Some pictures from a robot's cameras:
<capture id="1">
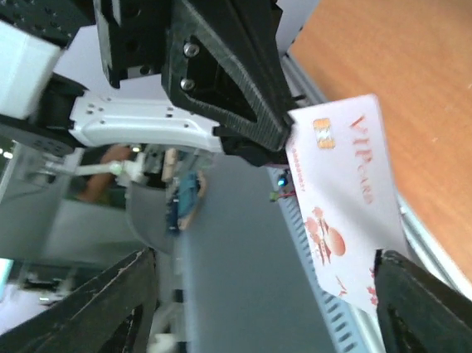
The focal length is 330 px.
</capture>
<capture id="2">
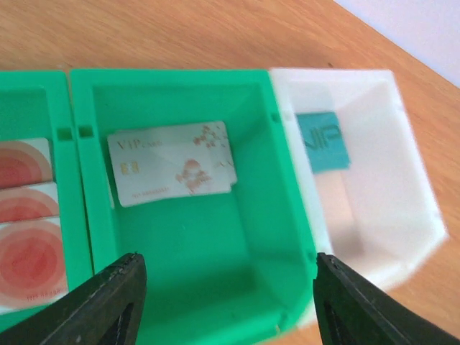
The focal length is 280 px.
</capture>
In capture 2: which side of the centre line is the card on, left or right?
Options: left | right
left
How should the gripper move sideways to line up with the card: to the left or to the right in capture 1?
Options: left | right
right
